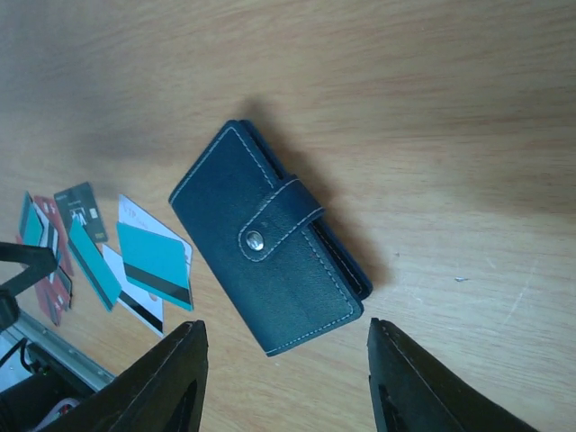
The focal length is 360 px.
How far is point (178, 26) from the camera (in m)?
0.18
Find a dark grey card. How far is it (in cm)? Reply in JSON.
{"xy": [76, 204], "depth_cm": 32.0}
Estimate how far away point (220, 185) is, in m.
0.17
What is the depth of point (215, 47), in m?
0.17
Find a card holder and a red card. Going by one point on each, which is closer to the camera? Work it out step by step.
Card holder: at (294, 285), depth ≈ 16.0 cm
Red card: at (47, 204), depth ≈ 36.5 cm
Depths: 16.0 < 36.5
Answer: card holder
